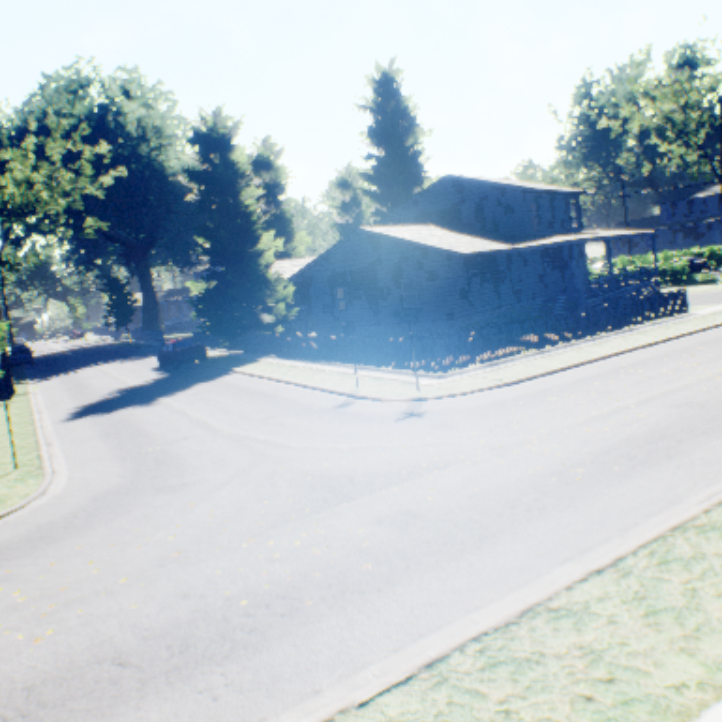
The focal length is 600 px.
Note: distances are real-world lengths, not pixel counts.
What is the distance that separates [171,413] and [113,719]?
16276 mm

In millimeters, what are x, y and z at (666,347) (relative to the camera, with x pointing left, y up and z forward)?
(-10747, 529, 20817)

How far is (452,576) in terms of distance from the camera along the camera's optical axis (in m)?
7.74

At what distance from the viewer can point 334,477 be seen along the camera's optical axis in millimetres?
12148

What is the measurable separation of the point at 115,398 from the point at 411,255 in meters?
16.1

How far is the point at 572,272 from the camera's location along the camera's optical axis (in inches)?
1705

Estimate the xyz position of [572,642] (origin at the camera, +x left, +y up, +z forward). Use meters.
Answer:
(-2.03, -2.65, 5.97)

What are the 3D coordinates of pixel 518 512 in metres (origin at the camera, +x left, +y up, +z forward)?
(-2.39, -2.25, 9.27)

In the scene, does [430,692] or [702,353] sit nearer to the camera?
[430,692]

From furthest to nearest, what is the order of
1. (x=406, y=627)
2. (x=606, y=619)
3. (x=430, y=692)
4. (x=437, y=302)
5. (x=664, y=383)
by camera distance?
(x=437, y=302) > (x=664, y=383) > (x=406, y=627) > (x=606, y=619) > (x=430, y=692)

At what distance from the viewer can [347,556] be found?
28.6ft

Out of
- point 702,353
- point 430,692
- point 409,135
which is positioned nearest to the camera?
point 430,692

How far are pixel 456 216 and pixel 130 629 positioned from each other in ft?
121

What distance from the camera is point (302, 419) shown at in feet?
58.3

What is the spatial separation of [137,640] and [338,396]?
44.0 ft

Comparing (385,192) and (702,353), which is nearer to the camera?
(702,353)

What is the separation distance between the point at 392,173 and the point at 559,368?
44275 millimetres

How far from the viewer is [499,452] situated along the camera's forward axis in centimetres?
1213

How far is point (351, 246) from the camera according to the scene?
34366 millimetres

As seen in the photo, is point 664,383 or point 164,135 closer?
point 664,383

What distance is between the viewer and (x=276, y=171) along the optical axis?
6585 cm

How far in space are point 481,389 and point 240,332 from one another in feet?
76.3

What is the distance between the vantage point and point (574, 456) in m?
11.3
